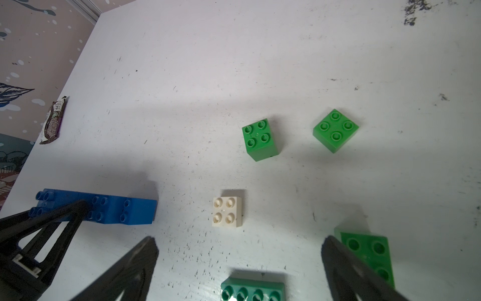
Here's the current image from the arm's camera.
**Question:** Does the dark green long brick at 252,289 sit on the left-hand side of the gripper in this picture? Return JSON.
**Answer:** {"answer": false}

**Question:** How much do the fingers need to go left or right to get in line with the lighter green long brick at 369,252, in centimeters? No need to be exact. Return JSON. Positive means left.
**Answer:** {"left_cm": -10}

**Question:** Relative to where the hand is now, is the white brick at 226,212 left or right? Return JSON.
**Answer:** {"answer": "left"}

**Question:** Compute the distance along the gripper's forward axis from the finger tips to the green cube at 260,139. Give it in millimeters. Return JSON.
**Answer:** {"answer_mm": 111}

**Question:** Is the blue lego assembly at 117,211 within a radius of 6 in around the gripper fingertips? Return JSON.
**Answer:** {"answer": false}

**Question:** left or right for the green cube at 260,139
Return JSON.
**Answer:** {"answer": "right"}

